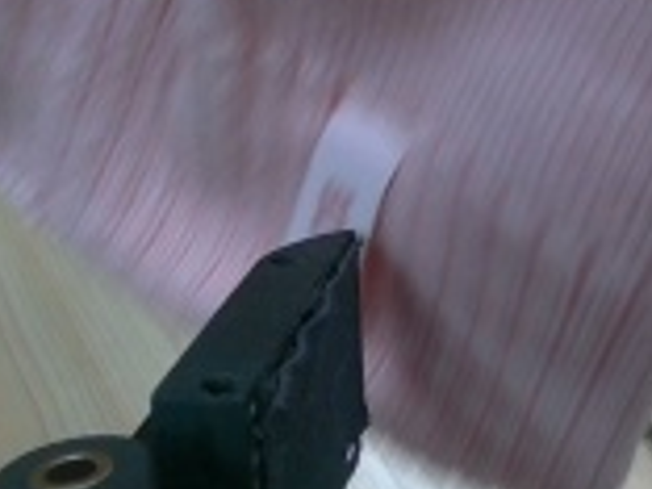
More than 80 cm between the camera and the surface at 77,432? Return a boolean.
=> False
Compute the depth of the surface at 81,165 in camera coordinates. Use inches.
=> 6.3 in.
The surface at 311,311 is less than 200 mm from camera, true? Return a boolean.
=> True
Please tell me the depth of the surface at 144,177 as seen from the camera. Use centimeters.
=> 15.7 cm.
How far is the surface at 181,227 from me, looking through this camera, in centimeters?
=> 15.5 cm.
